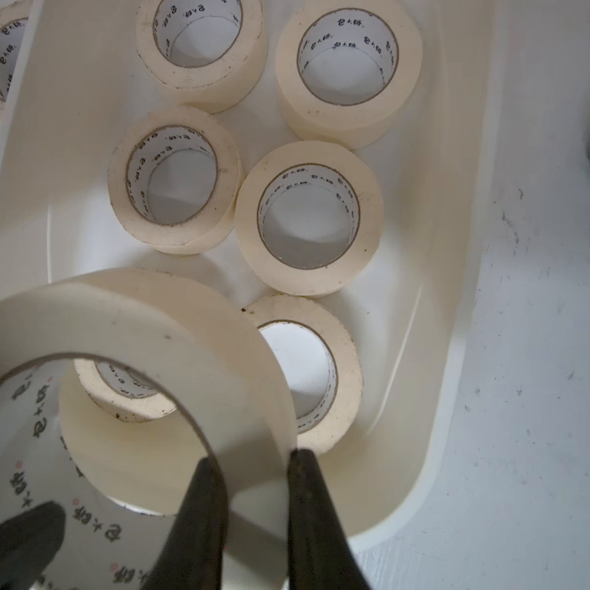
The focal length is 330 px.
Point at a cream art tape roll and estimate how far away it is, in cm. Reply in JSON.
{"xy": [309, 177], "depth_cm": 28.7}
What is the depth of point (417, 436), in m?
0.20
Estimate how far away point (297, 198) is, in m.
0.30
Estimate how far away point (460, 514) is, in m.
0.26
